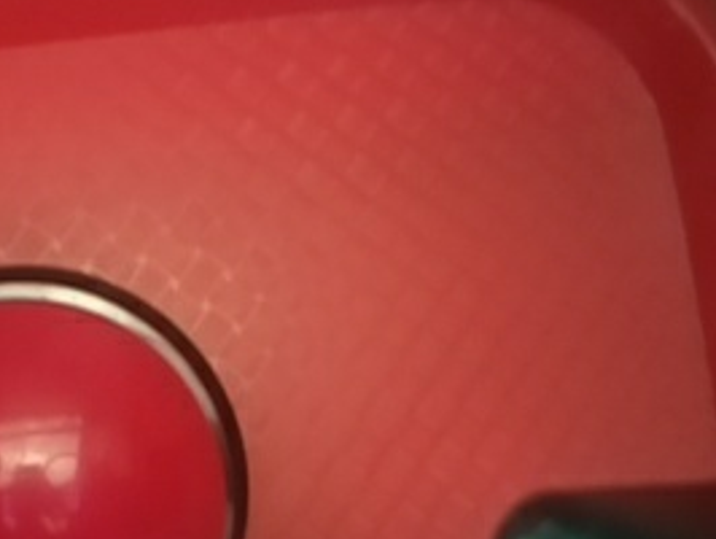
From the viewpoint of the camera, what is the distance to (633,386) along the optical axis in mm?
210

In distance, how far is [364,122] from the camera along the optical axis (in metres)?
0.20

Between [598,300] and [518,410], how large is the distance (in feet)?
0.10

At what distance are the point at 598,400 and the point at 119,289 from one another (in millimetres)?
108

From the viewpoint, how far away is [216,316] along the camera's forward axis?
0.18 metres

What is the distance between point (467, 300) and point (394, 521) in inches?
1.95

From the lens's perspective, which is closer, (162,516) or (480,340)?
(162,516)

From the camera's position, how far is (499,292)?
0.20m

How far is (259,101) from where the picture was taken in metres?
0.19

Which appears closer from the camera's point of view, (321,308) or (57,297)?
(57,297)

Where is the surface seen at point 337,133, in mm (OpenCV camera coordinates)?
(-4, -29, 196)

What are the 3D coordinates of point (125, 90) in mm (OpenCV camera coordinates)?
(-47, -38, 182)

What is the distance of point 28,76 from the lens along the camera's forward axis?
0.18 m

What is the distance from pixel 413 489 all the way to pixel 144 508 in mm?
70

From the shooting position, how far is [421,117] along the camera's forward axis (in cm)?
20.2

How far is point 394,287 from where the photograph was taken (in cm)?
19.5

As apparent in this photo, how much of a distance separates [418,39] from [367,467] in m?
0.09

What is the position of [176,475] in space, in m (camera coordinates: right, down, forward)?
(-0.029, 0.034, 0.143)

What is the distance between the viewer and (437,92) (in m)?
0.20

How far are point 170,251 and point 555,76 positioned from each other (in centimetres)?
9.6
